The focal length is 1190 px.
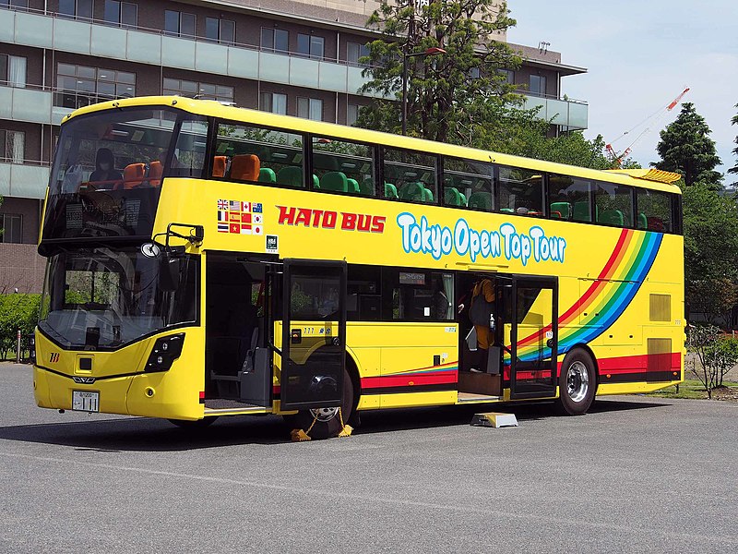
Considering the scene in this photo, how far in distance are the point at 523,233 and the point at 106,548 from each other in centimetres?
1263

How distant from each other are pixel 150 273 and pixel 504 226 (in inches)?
269

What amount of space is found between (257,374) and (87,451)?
2449 mm

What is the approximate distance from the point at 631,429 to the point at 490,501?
826cm

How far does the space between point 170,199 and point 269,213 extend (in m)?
1.52

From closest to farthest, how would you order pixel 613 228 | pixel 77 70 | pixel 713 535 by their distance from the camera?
pixel 713 535, pixel 613 228, pixel 77 70

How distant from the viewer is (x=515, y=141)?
4325cm

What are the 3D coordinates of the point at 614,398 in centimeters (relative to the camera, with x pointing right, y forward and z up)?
(557, 2686, -275)

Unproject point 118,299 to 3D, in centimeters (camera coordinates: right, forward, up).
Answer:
(-306, 1451, -28)

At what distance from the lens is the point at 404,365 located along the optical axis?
17.3 meters

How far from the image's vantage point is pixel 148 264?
567 inches

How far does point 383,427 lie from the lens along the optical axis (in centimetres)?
1861

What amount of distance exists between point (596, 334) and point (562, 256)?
6.08 feet

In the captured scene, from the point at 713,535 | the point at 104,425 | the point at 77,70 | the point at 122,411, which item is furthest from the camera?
the point at 77,70

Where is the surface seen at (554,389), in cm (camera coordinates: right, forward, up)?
(317, 2020, -191)

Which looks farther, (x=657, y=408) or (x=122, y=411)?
(x=657, y=408)

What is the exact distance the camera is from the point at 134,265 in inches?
571

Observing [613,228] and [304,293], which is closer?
[304,293]

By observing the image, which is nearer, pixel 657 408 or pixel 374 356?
pixel 374 356

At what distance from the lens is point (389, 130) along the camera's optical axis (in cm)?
4200

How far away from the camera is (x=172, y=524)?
8.93 metres

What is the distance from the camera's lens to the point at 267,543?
27.1 ft

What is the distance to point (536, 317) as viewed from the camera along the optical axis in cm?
1989
